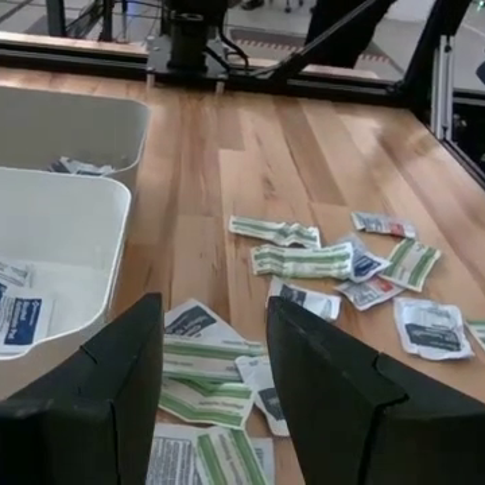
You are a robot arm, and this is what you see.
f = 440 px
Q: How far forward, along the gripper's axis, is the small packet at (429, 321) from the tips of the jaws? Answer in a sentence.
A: In the pointing direction, the distance still to close between the jaws and the small packet at (429, 321) is 19.4 centimetres.
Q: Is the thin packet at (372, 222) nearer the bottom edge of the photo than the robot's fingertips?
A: No.
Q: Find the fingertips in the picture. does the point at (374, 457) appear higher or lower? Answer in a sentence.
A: The point at (374, 457) is lower in the picture.
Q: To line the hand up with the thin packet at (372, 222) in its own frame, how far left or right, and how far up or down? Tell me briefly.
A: Shift 17.7 centimetres to the right and 6.9 centimetres down.
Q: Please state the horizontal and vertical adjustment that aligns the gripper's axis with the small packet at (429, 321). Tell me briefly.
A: You'd move 17.7 centimetres to the right and 11.0 centimetres down.
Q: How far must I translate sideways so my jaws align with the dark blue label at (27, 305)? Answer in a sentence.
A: The TCP must translate sideways to align with the dark blue label at (27, 305), by 11.5 centimetres to the left.
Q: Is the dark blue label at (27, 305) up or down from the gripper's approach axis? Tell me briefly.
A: Go down.
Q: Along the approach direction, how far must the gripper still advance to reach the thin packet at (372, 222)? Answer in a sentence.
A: The axial distance from the jaws to the thin packet at (372, 222) is 31.5 centimetres.
